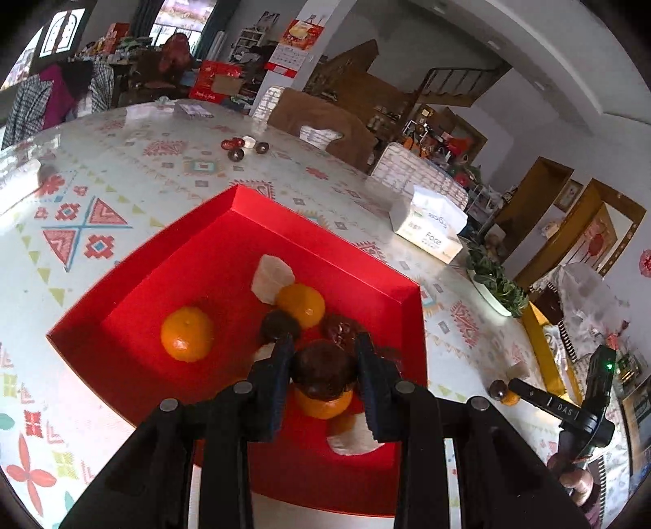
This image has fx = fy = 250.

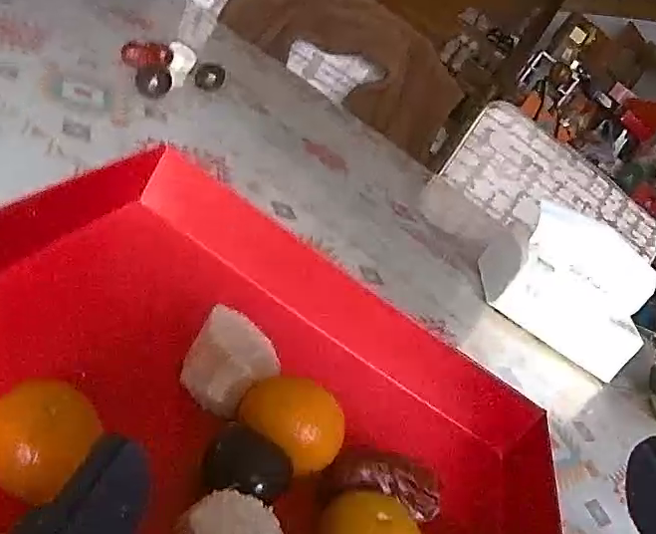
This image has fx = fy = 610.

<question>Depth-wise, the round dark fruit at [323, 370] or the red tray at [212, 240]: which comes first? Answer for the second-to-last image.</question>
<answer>round dark fruit</answer>
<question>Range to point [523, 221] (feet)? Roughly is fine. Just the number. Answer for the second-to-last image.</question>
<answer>9</answer>
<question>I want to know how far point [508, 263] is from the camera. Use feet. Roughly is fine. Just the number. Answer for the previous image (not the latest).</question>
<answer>9</answer>
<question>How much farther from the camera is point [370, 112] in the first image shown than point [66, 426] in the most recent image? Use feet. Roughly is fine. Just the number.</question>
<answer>10</answer>
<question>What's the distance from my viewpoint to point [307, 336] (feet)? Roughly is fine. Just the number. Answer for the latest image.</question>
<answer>1</answer>
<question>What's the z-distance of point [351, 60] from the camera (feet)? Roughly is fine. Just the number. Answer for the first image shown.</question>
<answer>10</answer>
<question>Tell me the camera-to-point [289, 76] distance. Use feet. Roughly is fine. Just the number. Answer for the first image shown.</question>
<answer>6</answer>
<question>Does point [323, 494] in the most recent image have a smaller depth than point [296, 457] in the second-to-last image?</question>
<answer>no</answer>
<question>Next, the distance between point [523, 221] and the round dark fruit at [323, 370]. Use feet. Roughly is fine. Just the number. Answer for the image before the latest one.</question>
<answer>13</answer>
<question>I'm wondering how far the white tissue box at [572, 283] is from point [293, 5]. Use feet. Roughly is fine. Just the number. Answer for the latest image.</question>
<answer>2</answer>
